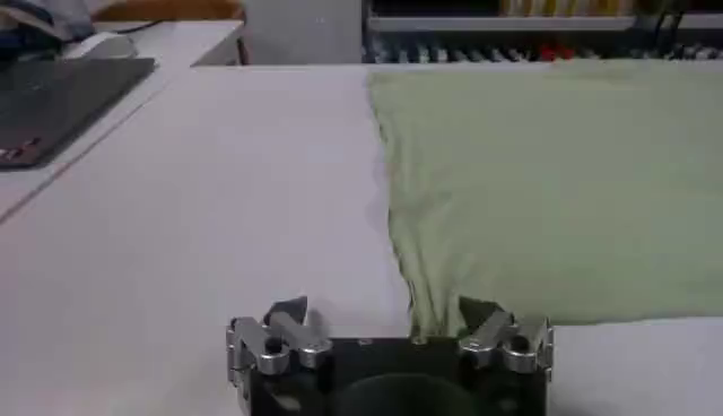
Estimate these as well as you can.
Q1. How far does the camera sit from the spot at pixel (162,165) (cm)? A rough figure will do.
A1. Around 37 cm.

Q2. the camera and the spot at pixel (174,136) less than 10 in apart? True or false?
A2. False.

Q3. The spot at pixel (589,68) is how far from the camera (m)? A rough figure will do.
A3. Around 0.60 m.

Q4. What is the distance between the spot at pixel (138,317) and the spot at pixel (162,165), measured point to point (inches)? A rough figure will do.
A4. Around 8 in.

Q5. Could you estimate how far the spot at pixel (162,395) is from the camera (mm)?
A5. Around 191 mm.

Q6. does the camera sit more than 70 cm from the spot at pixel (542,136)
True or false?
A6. False.

